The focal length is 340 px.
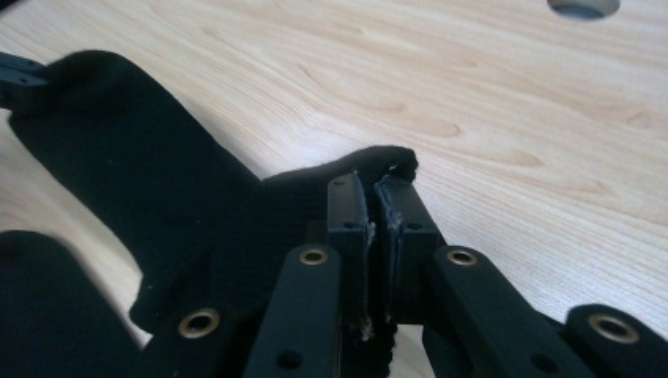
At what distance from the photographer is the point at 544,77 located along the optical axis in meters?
0.237

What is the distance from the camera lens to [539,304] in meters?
0.164

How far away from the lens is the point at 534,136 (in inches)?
8.37

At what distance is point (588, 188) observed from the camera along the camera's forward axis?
0.625 ft

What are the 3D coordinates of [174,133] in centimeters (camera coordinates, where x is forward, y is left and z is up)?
(20.6, 9.6, 3.4)

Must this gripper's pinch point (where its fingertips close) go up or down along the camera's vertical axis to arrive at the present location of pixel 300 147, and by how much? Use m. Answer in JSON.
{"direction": "up", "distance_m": 0.035}

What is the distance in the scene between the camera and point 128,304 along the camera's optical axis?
0.636ft

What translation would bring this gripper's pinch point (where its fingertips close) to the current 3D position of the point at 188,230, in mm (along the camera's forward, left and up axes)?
(79, 90, -17)

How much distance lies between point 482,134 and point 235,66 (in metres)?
0.203

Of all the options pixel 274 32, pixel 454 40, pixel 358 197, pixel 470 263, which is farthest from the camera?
pixel 274 32

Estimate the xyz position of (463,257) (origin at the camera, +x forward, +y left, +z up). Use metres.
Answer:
(0.074, -0.028, -0.015)

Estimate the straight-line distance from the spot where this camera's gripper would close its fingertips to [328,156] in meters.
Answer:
0.119

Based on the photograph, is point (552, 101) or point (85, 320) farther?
point (552, 101)

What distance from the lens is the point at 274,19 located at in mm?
316

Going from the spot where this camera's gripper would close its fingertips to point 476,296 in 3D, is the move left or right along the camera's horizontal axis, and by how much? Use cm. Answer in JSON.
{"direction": "right", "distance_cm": 1.6}

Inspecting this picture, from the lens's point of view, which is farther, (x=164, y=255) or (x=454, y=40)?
(x=454, y=40)

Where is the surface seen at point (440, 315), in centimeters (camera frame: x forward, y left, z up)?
(6.6, -2.1, -2.5)

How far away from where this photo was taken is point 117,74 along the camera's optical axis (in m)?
0.204

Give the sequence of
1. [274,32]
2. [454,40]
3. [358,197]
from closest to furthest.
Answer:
1. [358,197]
2. [454,40]
3. [274,32]

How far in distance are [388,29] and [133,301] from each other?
0.272 metres

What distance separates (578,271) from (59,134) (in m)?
0.297

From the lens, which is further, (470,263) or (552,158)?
(552,158)

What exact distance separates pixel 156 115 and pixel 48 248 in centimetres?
10.8

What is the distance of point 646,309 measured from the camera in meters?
0.157

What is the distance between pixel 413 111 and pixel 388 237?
175 millimetres

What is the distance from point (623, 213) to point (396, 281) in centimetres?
17.4

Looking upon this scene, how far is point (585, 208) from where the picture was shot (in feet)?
0.607
